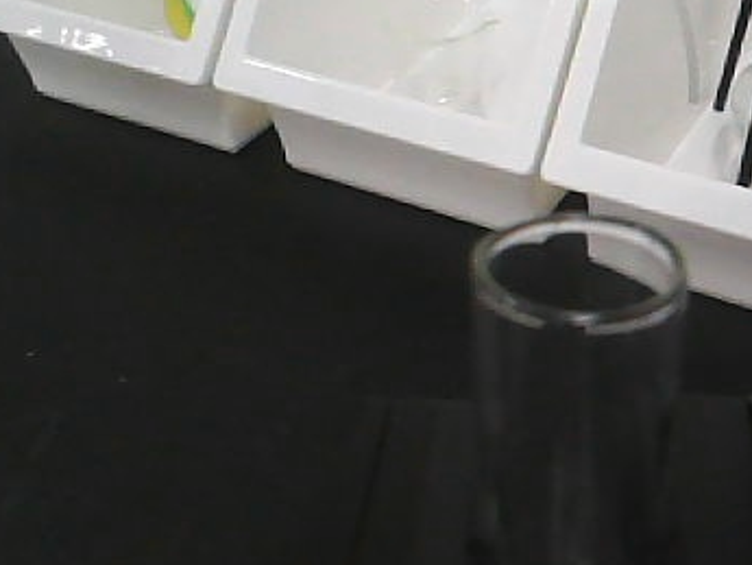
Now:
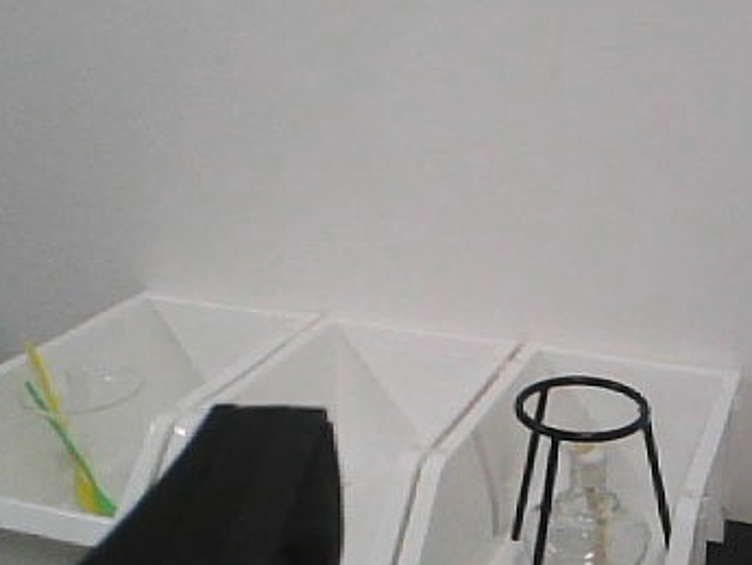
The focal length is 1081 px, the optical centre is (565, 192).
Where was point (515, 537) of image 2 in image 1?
[719, 107]
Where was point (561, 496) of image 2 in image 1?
out of view
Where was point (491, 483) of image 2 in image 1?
[690, 31]
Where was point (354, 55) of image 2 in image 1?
out of view
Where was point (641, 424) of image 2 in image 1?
out of view
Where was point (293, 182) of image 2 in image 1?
out of view
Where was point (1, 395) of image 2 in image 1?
out of view
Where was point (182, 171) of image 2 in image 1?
out of view
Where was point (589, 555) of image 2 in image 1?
out of view
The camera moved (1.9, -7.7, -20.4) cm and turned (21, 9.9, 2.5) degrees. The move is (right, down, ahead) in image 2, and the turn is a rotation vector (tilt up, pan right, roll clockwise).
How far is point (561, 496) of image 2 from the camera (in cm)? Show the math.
Match in image 1: out of view, so can't triangulate
Depth by eye ≈ 65.4 cm
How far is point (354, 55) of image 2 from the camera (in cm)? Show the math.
Match in image 1: out of view, so can't triangulate
Depth by eye ≈ 77.1 cm
